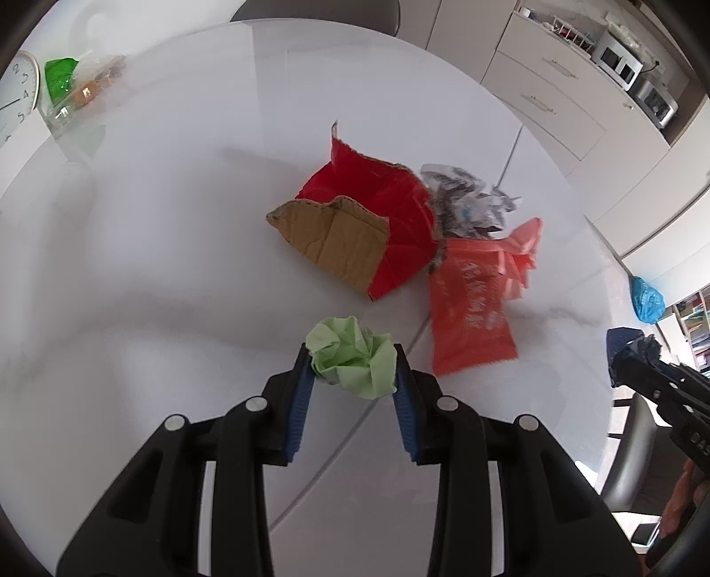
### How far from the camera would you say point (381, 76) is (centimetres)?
26.9

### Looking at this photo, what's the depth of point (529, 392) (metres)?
0.147

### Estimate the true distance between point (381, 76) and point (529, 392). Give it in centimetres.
37.2

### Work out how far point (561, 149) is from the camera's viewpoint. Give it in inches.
45.6

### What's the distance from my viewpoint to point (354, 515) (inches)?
4.4

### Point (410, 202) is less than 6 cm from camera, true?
no

